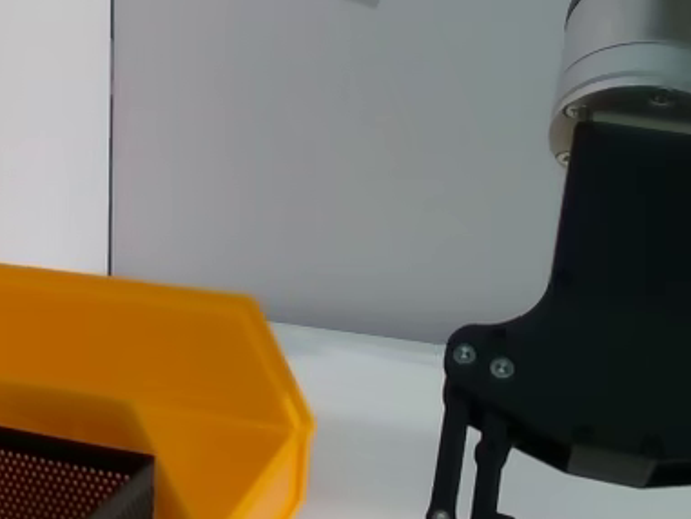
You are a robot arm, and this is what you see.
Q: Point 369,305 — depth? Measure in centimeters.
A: 89 cm
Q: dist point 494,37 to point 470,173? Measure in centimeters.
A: 10 cm
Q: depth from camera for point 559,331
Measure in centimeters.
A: 25 cm
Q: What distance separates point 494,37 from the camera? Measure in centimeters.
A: 83 cm
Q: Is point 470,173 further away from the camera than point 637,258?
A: yes
